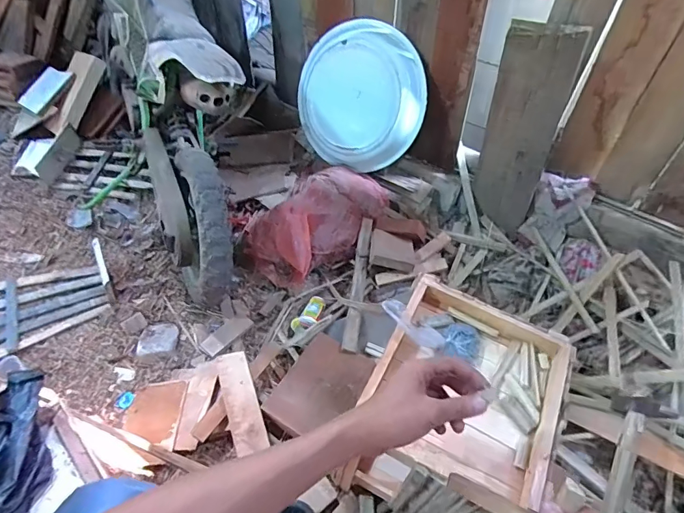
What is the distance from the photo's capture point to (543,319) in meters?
1.007

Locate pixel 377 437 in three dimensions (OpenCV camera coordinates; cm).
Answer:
(3.0, 15.4, 36.3)

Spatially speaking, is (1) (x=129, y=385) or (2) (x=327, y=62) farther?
(2) (x=327, y=62)

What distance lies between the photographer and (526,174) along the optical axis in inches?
42.70

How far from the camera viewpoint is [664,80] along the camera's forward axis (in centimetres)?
87.0

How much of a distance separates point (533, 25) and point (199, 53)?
2.227 ft

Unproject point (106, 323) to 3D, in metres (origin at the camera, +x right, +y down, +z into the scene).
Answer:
(-0.554, 0.157, 0.999)

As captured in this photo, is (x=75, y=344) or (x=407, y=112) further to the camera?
(x=407, y=112)

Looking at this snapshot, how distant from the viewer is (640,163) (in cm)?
100.9

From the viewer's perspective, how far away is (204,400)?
83.3 centimetres

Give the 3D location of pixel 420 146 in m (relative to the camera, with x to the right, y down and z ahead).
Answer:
(0.222, -0.313, 1.220)

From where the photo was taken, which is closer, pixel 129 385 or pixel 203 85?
pixel 203 85

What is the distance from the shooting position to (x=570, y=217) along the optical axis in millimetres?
1083

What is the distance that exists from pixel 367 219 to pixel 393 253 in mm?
139

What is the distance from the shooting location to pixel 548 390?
1.920ft

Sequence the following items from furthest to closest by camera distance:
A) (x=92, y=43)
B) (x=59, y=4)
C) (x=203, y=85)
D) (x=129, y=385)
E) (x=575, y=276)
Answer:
1. (x=92, y=43)
2. (x=59, y=4)
3. (x=575, y=276)
4. (x=129, y=385)
5. (x=203, y=85)

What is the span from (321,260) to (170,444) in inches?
21.10

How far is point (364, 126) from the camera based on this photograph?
3.744ft

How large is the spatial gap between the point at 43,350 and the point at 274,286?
53.2 cm

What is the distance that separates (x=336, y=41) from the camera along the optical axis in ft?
3.618

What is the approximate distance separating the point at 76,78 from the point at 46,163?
29.7cm

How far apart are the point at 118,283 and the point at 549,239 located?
3.677 feet

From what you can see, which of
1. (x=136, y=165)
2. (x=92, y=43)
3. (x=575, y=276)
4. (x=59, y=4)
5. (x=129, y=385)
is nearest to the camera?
(x=129, y=385)
